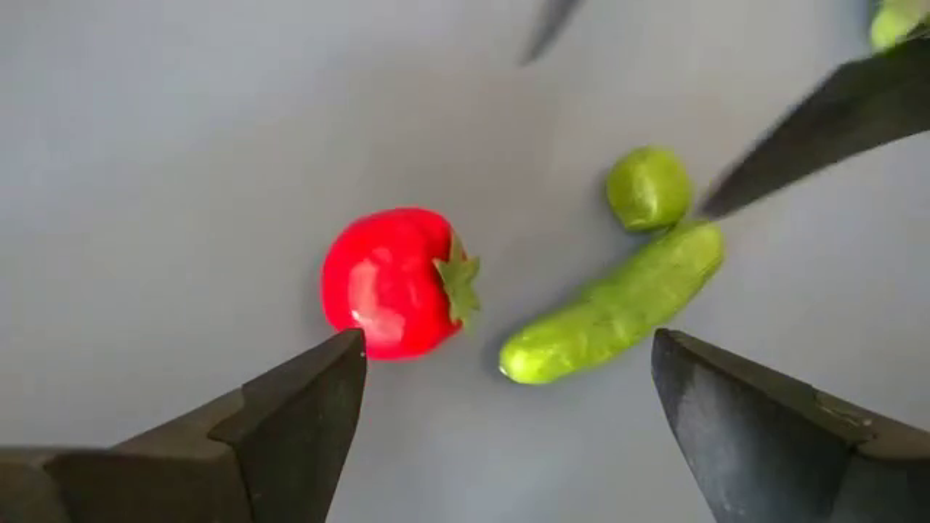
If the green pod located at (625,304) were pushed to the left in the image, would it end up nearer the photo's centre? Yes.
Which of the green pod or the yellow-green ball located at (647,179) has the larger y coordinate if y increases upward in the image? The yellow-green ball.
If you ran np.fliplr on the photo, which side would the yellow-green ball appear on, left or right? Left.
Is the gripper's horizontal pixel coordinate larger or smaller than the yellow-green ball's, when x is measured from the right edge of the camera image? Larger.
